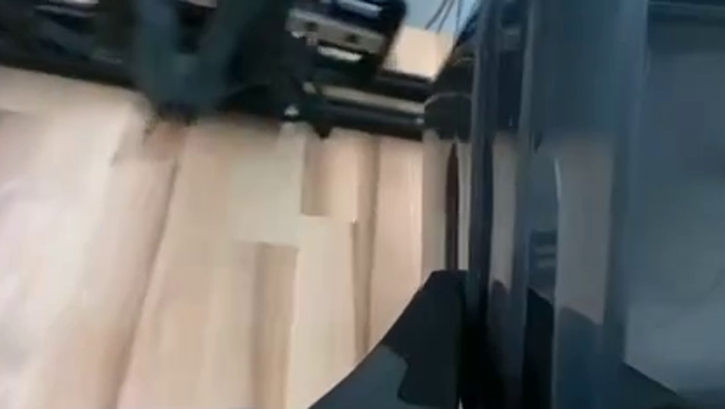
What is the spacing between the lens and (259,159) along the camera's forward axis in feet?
1.530

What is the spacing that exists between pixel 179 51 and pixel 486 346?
179mm

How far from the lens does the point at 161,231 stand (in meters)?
0.407

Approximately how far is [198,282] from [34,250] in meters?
0.101

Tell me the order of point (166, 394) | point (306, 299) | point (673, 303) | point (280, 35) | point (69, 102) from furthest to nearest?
1. point (69, 102)
2. point (306, 299)
3. point (166, 394)
4. point (280, 35)
5. point (673, 303)

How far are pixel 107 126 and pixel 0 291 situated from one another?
0.146 m

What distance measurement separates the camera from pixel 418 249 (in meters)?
0.452

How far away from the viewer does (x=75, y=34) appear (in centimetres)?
46.8

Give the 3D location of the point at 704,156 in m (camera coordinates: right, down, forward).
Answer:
(0.104, -0.014, 0.160)

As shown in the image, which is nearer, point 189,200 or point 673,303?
point 673,303

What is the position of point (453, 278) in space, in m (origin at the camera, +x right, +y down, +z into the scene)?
(0.016, 0.013, 0.100)

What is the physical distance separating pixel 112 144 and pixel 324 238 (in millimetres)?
172

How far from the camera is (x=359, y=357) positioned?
0.385 meters

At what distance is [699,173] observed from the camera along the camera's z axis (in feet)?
0.527

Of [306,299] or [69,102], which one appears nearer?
[306,299]

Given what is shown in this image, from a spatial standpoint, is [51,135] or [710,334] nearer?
[710,334]

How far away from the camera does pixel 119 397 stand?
0.336m

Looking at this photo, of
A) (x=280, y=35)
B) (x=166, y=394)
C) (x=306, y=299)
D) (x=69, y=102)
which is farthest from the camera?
(x=69, y=102)

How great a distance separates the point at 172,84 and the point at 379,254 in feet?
0.826

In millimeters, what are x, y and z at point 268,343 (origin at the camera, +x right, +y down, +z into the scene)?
(-60, 90, 376)

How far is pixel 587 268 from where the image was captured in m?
0.061

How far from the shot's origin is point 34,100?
447 mm

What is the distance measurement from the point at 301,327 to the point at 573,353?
0.334 meters
